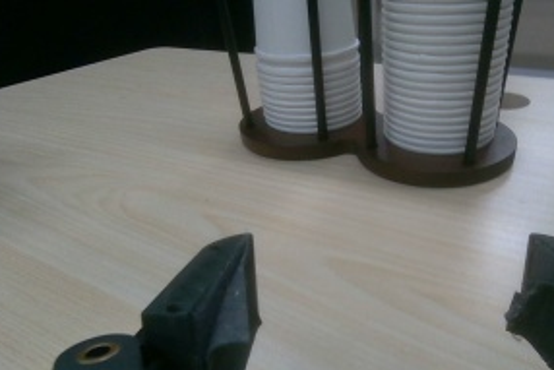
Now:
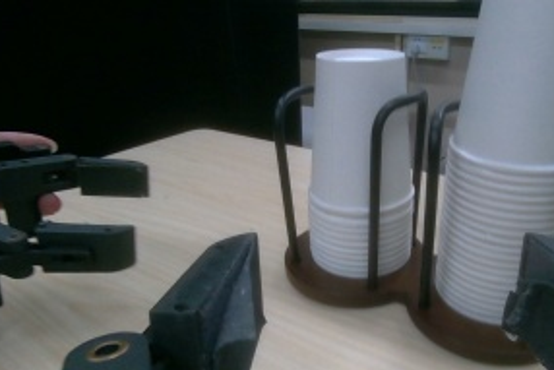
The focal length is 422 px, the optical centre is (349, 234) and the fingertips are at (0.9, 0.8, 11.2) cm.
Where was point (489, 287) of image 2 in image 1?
[429, 114]
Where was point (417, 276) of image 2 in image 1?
[363, 124]
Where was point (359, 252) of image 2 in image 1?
[306, 104]
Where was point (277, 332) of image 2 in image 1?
[233, 181]
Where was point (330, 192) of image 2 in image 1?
[272, 42]
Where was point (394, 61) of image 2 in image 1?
out of view
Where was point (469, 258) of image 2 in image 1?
[409, 86]
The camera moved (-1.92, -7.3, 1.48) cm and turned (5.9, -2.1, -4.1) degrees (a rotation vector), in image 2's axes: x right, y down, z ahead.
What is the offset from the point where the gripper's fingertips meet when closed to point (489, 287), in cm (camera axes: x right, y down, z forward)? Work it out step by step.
In image 1: (429, 114)
Lens distortion: small
With the camera's turn undone = (429, 114) rotated by (-5.9, 2.1, 4.1) degrees = (450, 165)
Disparity in y = 165 − 287 = -122 px
Pixels from centre = 165 − 234 = -69 px
Depth = (focal length × move down − pixels from centre × move ahead) / disparity = (422 × (-7.3) − (-69) × 1.48) / (-122) = (-3080.6 − (-102.12)) / (-122) = -2978.48 / (-122) = 24.4 cm
Right of the camera = (x − centre x) × depth / focal length = (489 − 349) × 24.4 / 422 = 8.1 cm
Down from the camera = (y − centre y) × depth / focal length = (287 − 234) × 24.4 / 422 = 3.1 cm
Offset = (right, down, depth) − fingertips = (8.1, 3.1, 24.4) − (0.9, 0.8, 11.2) = (7.2, 2.3, 13.2) cm
Would closing now pinch that exact spot? no
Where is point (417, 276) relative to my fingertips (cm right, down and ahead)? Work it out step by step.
In image 1: (363, 124)
Lens distortion: small
With the camera's turn undone = (363, 124) rotated by (-5.9, 2.1, 4.1) degrees = (384, 171)
Disparity in y = 171 − 276 = -105 px
Pixels from centre = 171 − 234 = -63 px
Depth = (focal length × move down − pixels from centre × move ahead) / disparity = (422 × (-7.3) − (-63) × 1.48) / (-105) = (-3080.6 − (-93.24)) / (-105) = -2987.36 / (-105) = 28.5 cm
Right of the camera = (x − centre x) × depth / focal length = (417 − 349) × 28.5 / 422 = 4.6 cm
Down from the camera = (y − centre y) × depth / focal length = (276 − 234) × 28.5 / 422 = 2.8 cm
Offset = (right, down, depth) − fingertips = (4.6, 2.8, 28.5) − (0.9, 0.8, 11.2) = (3.7, 2.0, 17.3) cm
Would closing now pinch that exact spot? no
